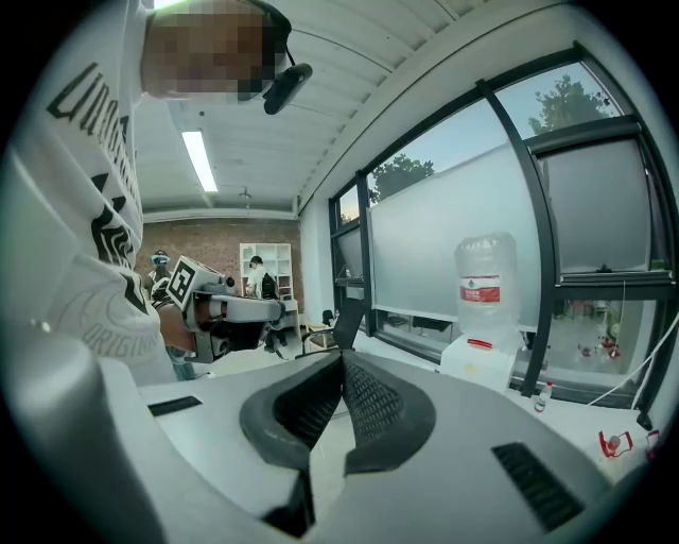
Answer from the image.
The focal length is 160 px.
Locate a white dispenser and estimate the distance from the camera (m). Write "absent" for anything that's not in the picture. <487, 281>, 0.47 m
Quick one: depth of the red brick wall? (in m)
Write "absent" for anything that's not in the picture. 2.67
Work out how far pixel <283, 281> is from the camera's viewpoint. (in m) 3.18
